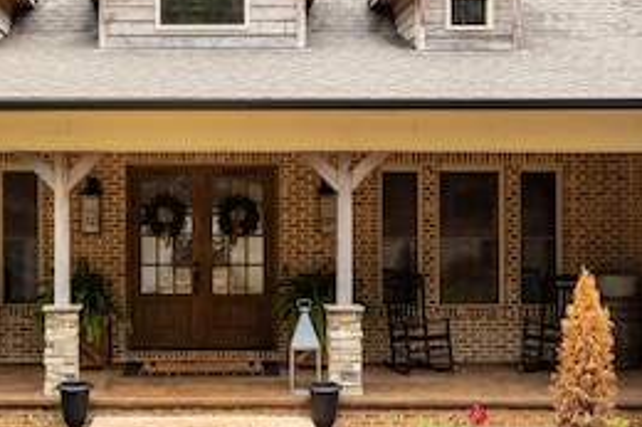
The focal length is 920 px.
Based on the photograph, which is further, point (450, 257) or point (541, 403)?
point (450, 257)

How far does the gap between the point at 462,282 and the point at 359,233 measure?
1.58 meters

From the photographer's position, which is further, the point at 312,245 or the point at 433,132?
the point at 312,245

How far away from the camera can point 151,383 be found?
1071 cm

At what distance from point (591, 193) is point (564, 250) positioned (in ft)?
2.87

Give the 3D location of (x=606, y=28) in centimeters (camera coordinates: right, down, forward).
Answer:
(358, -237, 1241)

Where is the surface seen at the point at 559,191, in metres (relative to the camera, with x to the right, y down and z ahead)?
(3.22, -0.31, 13.32)

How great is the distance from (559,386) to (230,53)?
5452 mm

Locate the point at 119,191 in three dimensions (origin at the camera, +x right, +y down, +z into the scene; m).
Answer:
(-2.75, -0.30, 12.31)

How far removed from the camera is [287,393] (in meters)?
10.4

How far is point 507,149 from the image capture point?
10.5 meters

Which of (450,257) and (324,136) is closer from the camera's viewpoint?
(324,136)

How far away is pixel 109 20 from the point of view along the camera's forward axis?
1134cm

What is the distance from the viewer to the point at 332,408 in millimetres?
9700

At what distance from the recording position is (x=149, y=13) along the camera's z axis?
11.4 metres

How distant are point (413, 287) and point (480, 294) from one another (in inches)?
40.2

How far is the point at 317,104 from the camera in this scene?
972cm

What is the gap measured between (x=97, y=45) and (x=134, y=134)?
209 centimetres

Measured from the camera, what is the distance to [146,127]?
988cm

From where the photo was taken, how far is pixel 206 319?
41.1 ft

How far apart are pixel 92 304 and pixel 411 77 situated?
15.4ft
